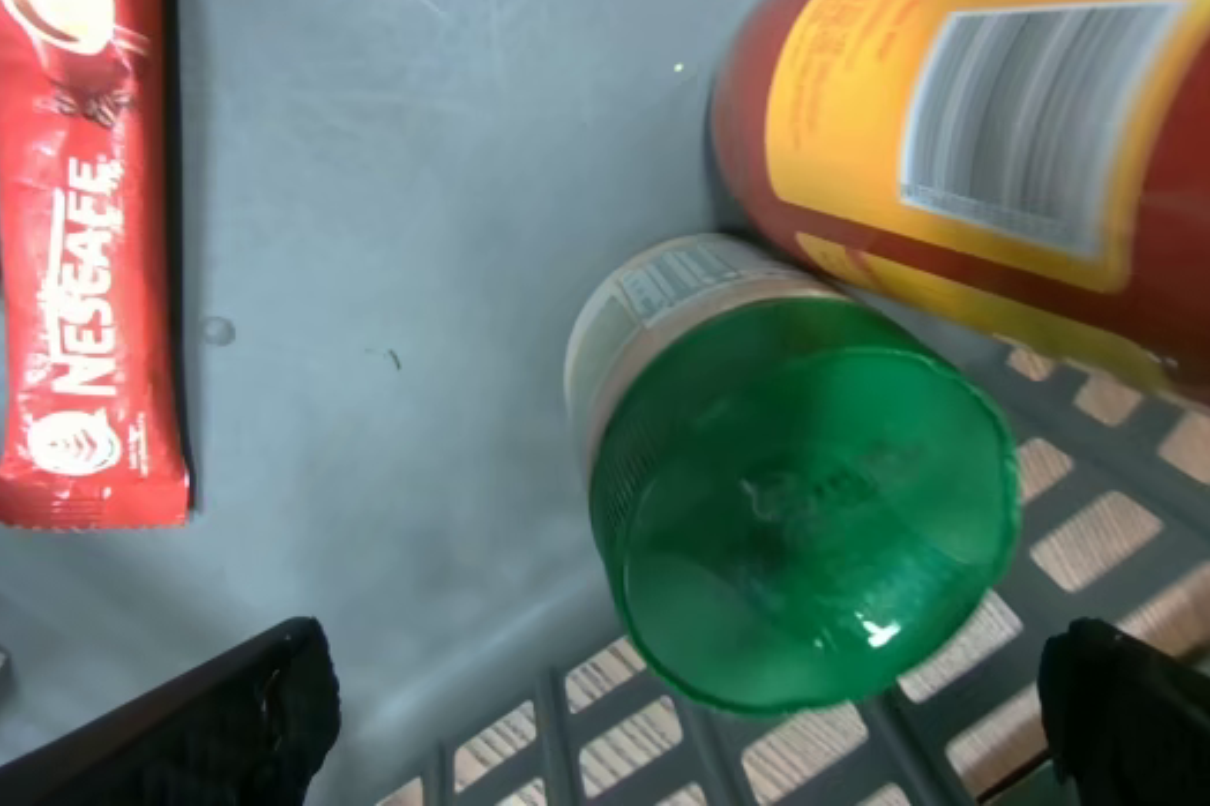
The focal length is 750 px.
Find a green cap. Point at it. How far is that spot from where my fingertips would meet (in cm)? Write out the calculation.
Where the fingertips would meet: pixel (691, 657), depth ≈ 9.5 cm
Green cap: pixel (802, 483), depth ≈ 10.7 cm
Forward = object depth − fingertip depth = 10.7 − 9.5 = 1.2 cm
Right of the fingertips ≈ 1.6 cm
Down from the fingertips ≈ -2.1 cm
Distance = √(forward² + right² + down²) = √(1.2² + 1.6² + (-2.1)²) = 2.9 cm
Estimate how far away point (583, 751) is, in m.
0.18
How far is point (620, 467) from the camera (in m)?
0.11
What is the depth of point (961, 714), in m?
0.14
